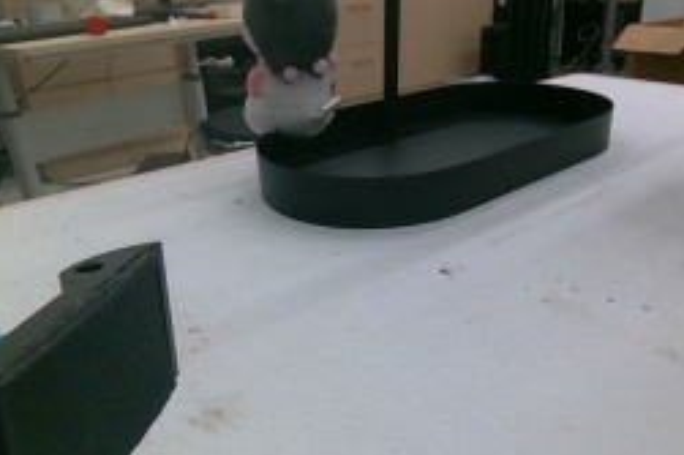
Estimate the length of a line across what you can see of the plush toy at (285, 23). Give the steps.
Real size ~ 5.5 cm
Edge pixels: (243, 23), (336, 23)
Size in the image = 336 - 243 = 93 px
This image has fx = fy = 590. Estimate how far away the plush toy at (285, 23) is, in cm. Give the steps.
Depth = focal length * real size / size in the image = 590 * 5.5 / 93 = 34.9 cm
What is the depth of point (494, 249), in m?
0.301
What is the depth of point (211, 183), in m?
0.399
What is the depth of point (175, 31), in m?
1.438
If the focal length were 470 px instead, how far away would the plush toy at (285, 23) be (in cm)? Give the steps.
Depth = focal length * real size / size in the image = 470 * 5.5 / 93 = 27.8 cm
